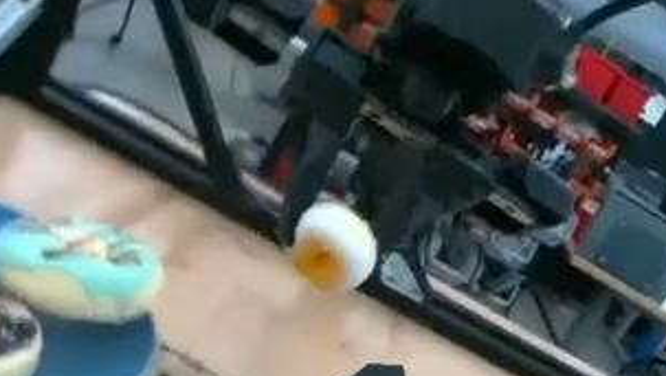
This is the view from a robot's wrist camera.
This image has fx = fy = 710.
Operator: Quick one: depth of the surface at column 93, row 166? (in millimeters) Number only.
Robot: 686
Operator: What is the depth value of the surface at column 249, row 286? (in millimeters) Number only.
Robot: 608
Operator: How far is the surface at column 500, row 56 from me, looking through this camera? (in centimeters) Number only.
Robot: 27.7
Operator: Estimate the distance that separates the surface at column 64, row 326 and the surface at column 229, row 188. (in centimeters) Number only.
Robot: 35.3
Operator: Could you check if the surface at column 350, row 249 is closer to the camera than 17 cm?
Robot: No.
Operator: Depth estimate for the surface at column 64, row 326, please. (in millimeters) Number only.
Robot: 389
